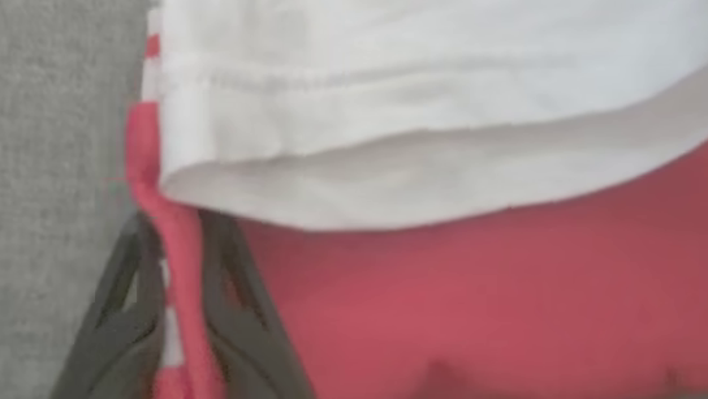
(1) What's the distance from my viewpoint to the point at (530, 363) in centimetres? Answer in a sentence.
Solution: It's 12.1 centimetres away.
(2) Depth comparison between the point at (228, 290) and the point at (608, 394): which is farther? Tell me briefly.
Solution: the point at (608, 394)
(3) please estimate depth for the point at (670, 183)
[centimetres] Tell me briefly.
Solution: Roughly 15.6 centimetres from the viewpoint.
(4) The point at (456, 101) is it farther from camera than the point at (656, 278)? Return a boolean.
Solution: False
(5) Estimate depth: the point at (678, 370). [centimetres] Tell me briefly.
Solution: Estimated at 13.5 centimetres.
